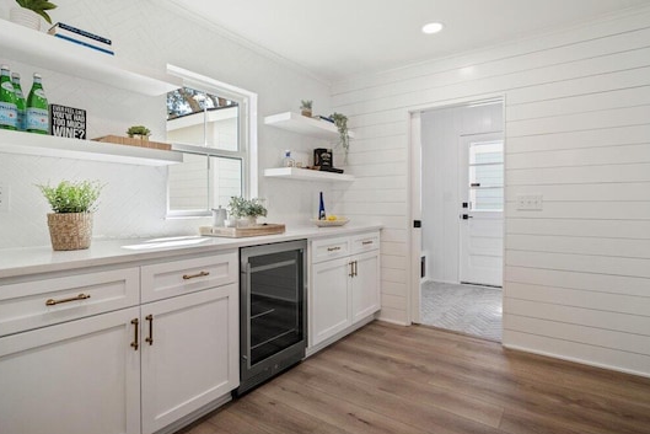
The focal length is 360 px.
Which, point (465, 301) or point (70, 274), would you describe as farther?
point (465, 301)

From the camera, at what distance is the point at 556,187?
2.74 m

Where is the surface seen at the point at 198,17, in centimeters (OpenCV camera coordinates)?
(-91, -144, 258)

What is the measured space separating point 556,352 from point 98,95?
3.63m

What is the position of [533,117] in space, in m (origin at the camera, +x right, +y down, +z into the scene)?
(1.68, -0.80, 2.83)

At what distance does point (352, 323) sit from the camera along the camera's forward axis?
10.5 ft

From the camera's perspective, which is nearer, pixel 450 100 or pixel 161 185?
pixel 161 185

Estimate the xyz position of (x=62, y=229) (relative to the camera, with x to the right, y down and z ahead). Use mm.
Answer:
(-1205, 53, 1706)

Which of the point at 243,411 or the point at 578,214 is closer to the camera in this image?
the point at 243,411

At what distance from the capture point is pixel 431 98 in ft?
10.9

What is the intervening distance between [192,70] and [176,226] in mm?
1121

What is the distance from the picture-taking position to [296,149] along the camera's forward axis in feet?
11.8

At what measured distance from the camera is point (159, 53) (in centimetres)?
239

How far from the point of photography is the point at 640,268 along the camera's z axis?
97.0 inches

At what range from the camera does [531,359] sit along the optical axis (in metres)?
2.77

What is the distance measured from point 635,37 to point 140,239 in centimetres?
359

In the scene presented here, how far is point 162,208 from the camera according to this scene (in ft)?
7.95

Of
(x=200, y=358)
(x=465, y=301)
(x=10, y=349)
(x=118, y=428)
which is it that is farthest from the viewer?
(x=465, y=301)

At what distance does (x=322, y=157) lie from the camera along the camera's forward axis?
3.64 meters

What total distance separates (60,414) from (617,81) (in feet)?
12.2

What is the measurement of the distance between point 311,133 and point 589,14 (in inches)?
95.2

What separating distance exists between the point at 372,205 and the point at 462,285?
2.30m

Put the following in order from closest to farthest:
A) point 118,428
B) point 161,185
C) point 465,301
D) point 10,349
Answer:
point 10,349 < point 118,428 < point 161,185 < point 465,301
